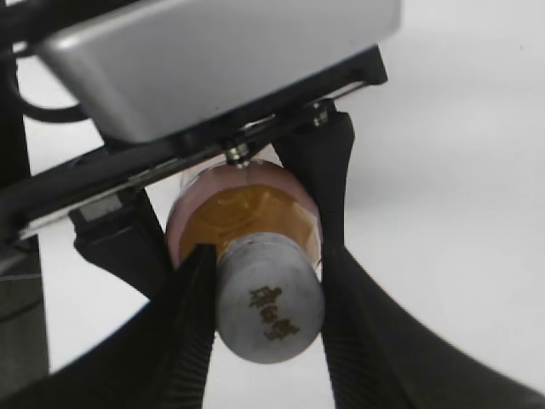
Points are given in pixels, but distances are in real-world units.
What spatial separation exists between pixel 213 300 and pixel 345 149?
76mm

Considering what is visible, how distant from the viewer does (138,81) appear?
0.214ft

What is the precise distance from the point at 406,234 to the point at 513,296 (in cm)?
11.5

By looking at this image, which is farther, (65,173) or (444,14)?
(444,14)

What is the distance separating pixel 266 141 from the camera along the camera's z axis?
13.9 cm

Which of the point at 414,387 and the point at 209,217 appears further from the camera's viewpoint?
the point at 209,217

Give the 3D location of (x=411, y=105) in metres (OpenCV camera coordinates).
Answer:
(0.108, -0.066, 0.331)

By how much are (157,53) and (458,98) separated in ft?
1.053

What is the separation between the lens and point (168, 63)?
65 millimetres

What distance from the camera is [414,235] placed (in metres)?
0.346

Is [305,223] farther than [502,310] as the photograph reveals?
No

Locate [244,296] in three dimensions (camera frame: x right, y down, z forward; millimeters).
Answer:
(-7, 25, 97)

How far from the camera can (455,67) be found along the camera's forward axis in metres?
0.331

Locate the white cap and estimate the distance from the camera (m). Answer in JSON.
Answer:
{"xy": [271, 308], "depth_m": 0.098}

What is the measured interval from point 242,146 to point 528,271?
339 millimetres

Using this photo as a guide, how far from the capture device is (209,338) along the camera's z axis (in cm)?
10.4

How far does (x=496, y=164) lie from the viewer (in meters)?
0.347

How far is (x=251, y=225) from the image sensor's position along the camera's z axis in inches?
5.19
